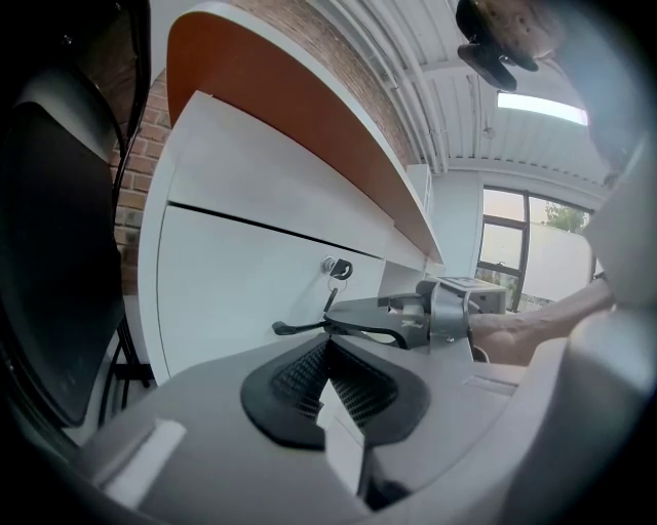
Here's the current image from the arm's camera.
- the surface at (299, 288) → the black-headed key @ (338, 270) length: 1.7 inches
- sensor-to-surface at (463, 224) distance: 82.2 inches
- the black-headed key @ (338, 270) z distance from camera: 6.2 inches
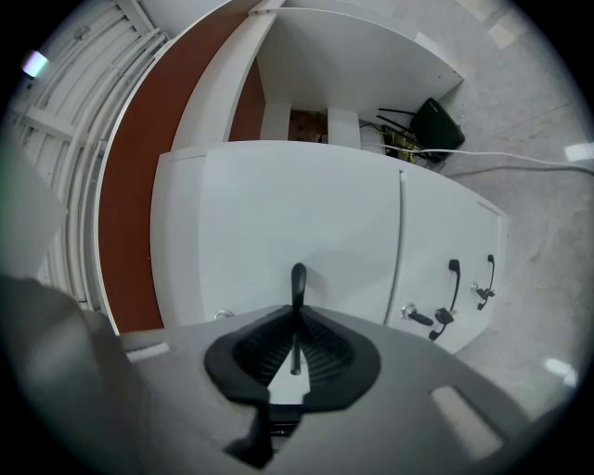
- the surface at (288, 178) → the surface at (241, 258) length: 3.2 inches
- sensor-to-surface at (241, 258) distance: 4.8 inches
- the surface at (226, 278) z distance from camera: 4.8 inches
